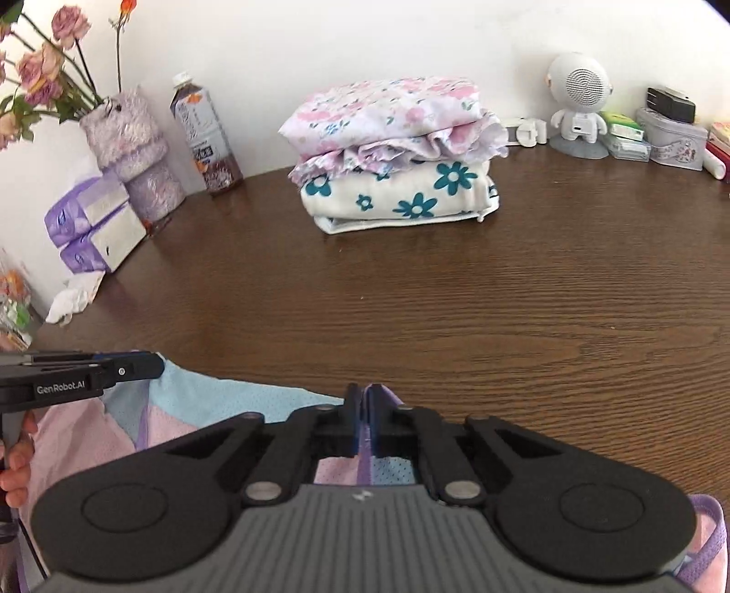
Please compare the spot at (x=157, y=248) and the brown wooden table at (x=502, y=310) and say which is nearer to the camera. The brown wooden table at (x=502, y=310)
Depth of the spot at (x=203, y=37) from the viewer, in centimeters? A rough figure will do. 34 cm
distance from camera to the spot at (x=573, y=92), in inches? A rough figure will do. 11 in
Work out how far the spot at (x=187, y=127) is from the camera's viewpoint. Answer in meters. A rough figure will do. 0.40 m
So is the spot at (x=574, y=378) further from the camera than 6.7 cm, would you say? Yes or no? Yes
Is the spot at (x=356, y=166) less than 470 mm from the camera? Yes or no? Yes
